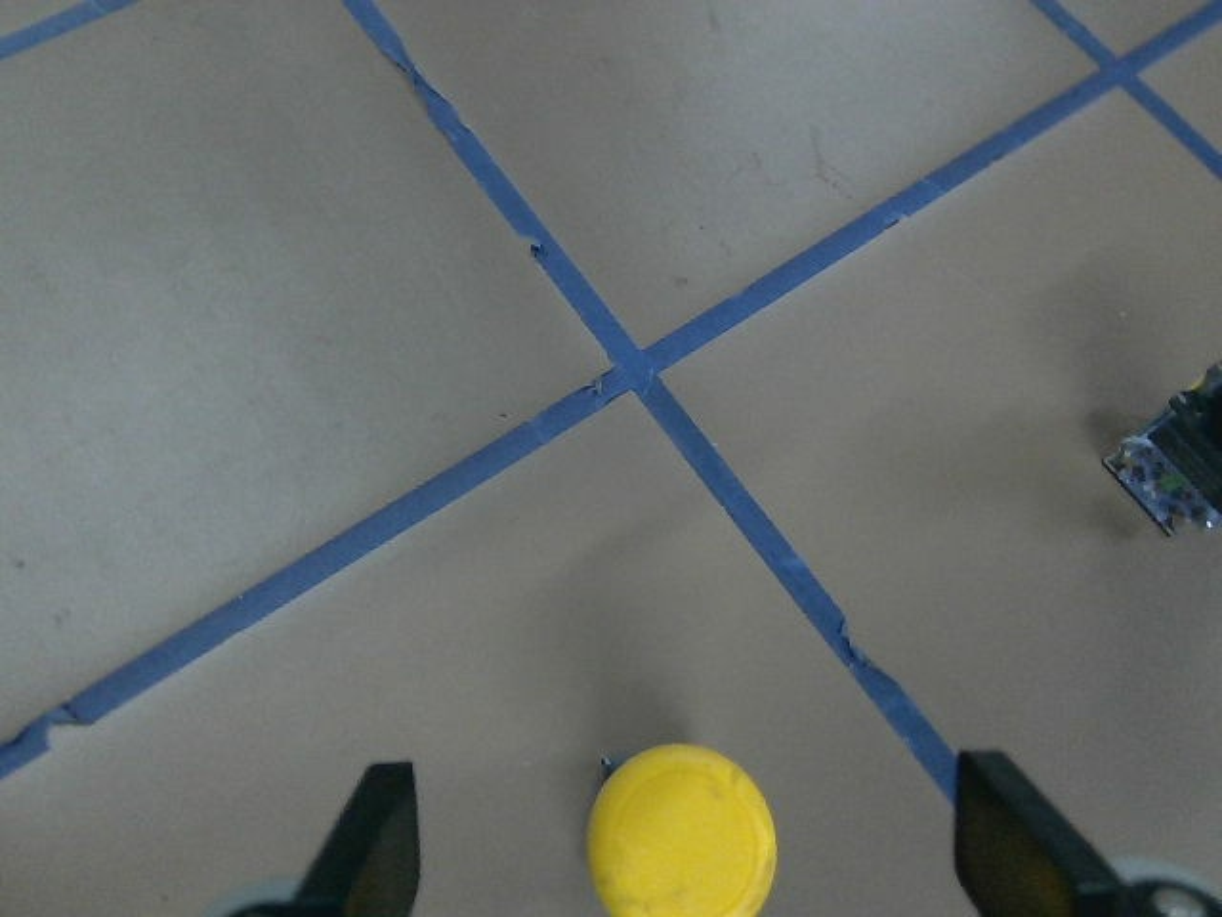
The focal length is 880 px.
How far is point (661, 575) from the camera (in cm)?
27.7
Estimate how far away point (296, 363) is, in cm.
29.5
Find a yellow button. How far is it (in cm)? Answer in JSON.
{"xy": [707, 801], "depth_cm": 22.2}
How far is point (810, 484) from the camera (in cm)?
29.0
